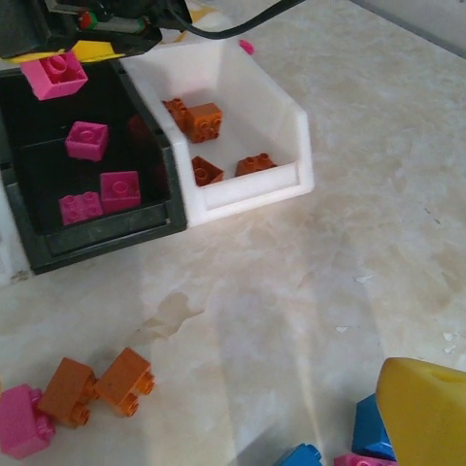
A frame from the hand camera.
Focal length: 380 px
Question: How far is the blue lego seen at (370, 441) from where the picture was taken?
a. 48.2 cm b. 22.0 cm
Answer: b

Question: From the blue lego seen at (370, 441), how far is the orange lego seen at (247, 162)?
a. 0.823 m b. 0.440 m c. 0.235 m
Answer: c

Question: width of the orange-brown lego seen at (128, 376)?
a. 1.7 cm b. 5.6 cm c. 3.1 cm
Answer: c

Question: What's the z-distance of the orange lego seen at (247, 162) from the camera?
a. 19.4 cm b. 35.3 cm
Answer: b

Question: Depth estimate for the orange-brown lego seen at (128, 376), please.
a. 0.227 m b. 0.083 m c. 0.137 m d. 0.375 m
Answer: a

